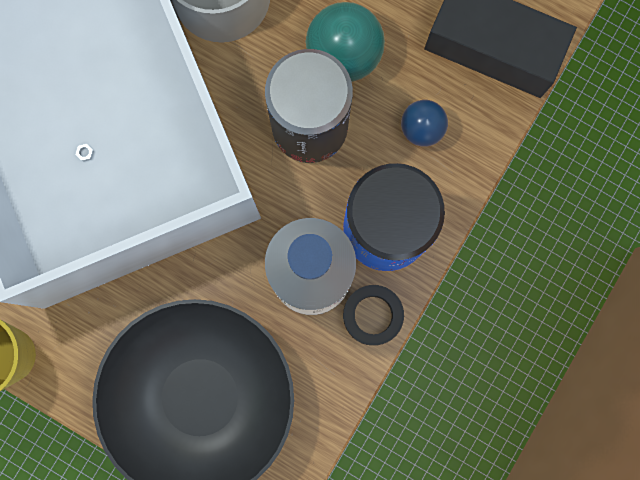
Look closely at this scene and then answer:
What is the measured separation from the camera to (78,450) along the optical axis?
1.758 meters

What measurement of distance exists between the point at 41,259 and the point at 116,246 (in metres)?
0.146

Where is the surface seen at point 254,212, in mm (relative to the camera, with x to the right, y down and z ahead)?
(-53, -22, 807)

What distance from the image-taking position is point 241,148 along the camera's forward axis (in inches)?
33.83

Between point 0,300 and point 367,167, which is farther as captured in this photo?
point 367,167

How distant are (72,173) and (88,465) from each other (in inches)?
40.53

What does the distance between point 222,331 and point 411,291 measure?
0.538 feet

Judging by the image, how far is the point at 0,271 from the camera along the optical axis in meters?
0.734

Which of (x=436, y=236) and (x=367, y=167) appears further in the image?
(x=367, y=167)

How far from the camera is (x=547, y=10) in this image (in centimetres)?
87.4

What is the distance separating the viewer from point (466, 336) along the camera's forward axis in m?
1.782

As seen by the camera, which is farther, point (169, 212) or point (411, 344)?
point (411, 344)

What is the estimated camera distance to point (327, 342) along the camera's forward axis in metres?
0.841

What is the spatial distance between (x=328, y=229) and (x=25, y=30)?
354 millimetres

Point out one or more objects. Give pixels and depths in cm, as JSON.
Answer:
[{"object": "can", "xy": [309, 104], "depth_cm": 73.9}, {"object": "bottle", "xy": [310, 265], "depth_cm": 66.2}]

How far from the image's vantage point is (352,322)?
2.703 ft

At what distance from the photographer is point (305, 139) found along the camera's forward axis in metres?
0.758

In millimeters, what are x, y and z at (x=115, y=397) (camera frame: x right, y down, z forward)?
(-168, 129, 813)
